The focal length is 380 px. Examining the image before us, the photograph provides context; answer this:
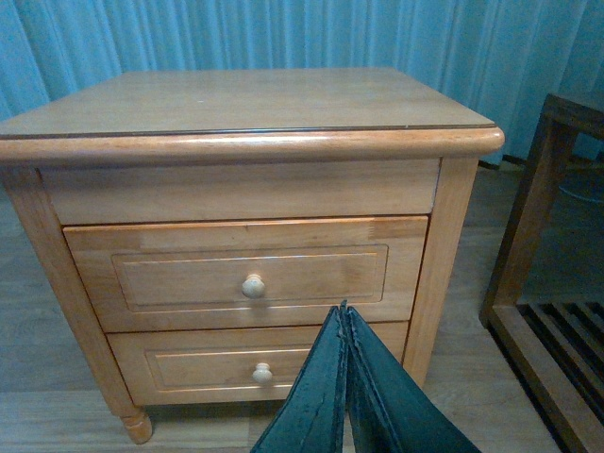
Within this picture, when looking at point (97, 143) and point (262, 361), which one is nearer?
point (97, 143)

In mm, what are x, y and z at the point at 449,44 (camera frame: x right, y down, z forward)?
(523, -663, 1327)

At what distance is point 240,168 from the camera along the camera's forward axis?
1.139ft

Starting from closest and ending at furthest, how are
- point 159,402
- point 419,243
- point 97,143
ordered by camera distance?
1. point 97,143
2. point 419,243
3. point 159,402

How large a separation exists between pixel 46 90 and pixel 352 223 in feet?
4.185

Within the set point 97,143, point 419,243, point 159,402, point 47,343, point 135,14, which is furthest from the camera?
point 135,14

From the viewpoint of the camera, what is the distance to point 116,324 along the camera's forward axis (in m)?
0.442

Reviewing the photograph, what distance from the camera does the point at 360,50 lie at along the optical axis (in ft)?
4.209

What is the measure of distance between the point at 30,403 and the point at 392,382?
83.2cm

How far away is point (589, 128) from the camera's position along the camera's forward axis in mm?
521

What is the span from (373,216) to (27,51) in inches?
50.40

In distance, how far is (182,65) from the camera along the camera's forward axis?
121.6cm

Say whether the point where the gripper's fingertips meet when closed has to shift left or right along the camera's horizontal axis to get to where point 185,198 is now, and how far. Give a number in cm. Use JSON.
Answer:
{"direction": "left", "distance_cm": 12.1}

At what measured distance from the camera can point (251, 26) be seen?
1185 millimetres

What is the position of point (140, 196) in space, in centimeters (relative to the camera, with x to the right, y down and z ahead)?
(-15.5, -3.3, 35.8)

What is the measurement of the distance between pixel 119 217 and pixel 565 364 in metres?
0.760

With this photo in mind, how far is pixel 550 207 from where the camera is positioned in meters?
0.659

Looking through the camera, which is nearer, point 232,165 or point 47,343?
point 232,165

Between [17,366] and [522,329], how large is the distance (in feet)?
3.262

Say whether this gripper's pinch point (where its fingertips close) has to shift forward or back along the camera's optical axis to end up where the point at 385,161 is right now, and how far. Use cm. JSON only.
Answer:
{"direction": "forward", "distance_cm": 25.3}

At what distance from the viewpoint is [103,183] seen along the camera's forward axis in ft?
1.147

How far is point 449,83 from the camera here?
1407 mm

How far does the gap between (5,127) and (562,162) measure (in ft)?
2.474

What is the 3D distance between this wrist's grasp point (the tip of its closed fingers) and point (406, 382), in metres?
0.032

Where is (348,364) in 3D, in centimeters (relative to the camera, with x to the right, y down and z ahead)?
(1.0, 2.8, 8.0)

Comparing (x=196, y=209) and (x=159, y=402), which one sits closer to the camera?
(x=196, y=209)

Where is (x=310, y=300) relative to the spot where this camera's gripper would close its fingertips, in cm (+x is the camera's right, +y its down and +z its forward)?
(0.1, 5.8, 33.5)
